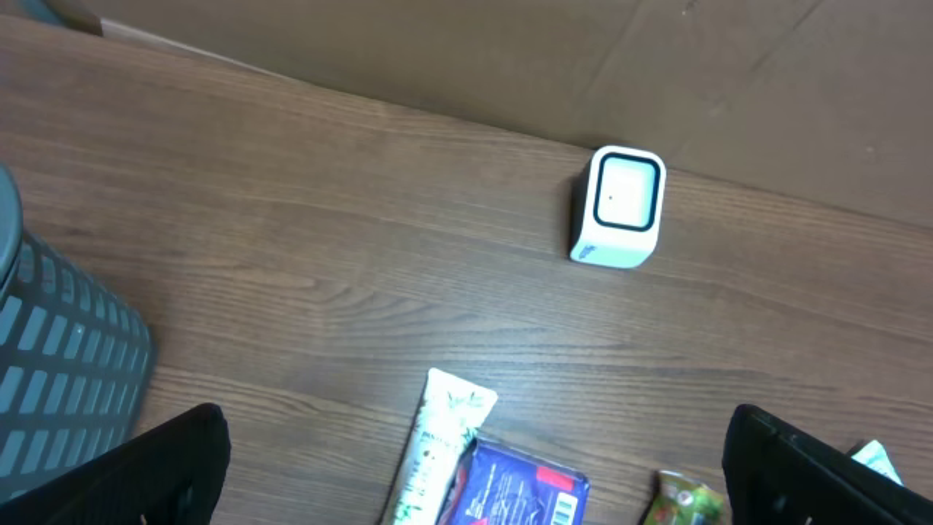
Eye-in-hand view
TCP to the grey plastic basket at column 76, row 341 along tool axis: 20.1 centimeters
the grey plastic basket horizontal side vs hand: Left
